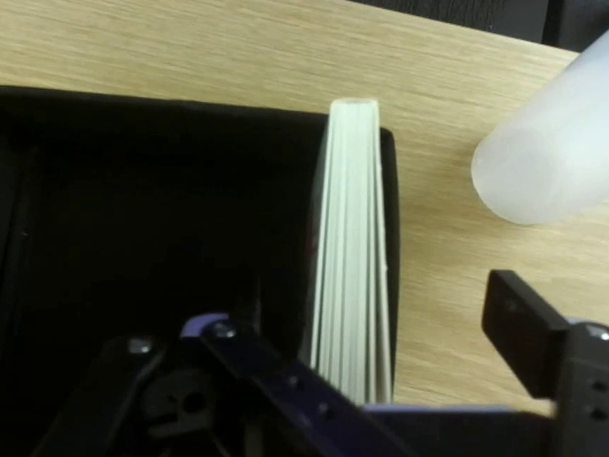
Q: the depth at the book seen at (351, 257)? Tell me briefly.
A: Estimated at 0.143 m.
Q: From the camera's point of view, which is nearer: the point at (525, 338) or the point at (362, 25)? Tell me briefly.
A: The point at (525, 338) is in front.
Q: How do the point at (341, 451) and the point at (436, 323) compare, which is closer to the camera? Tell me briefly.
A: Looks like the point at (341, 451).
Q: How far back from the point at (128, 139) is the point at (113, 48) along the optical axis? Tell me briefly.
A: Just about 0.045 m.
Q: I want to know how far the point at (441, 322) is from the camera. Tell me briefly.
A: It's roughly 0.254 m from the lens.
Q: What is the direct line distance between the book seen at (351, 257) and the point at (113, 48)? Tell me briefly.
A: I get 0.195 m.
